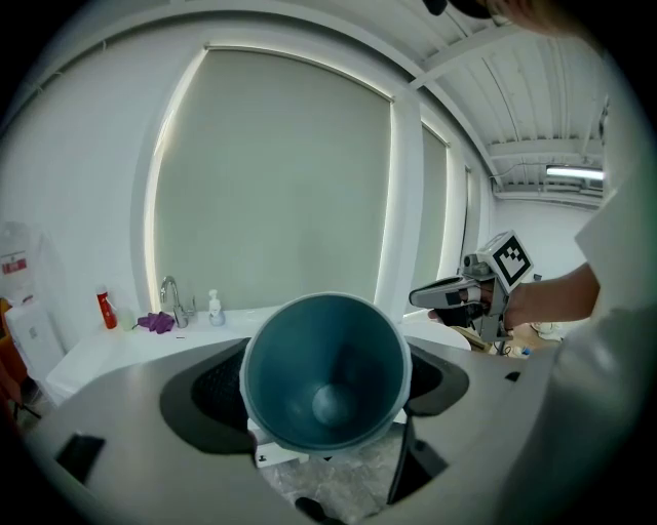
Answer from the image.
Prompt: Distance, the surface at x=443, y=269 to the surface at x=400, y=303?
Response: Somewhere around 0.95 meters.

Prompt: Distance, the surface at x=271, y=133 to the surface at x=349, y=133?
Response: Somewhere around 0.55 meters.

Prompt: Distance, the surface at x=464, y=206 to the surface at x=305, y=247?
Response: Somewhere around 1.88 meters.

